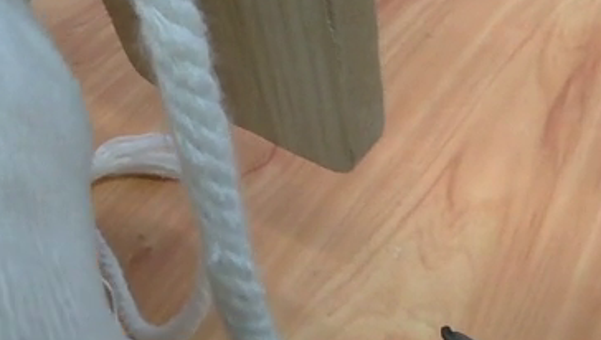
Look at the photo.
The camera is separated from the spot at pixel <552, 80> by 291 mm.
The camera is separated from the spot at pixel <362, 311> by 217 mm.
The camera is separated from the spot at pixel <116, 210> by 256 mm.
The camera is separated from the spot at pixel <119, 182> by 267 mm.
The camera is separated from the spot at pixel <113, 236> by 246 mm.
The camera is separated from the spot at pixel <106, 99> by 303 mm.
